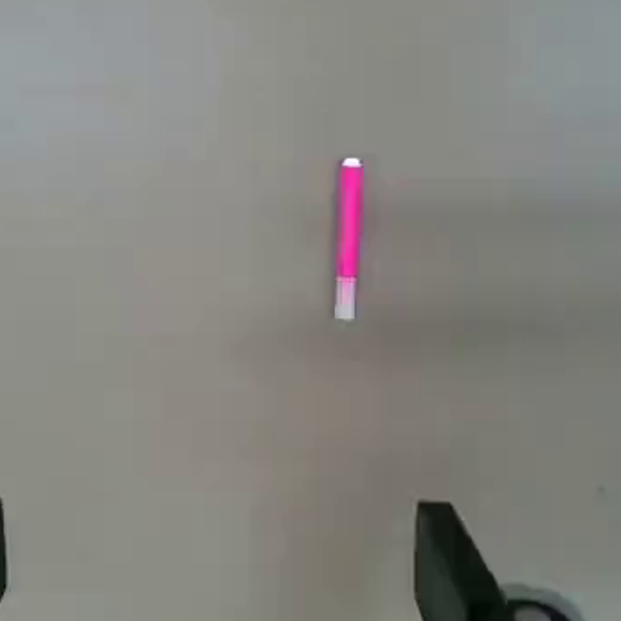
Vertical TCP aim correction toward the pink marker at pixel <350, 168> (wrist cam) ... Up.
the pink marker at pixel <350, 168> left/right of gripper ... Right.
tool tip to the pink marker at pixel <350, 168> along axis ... 420 mm.
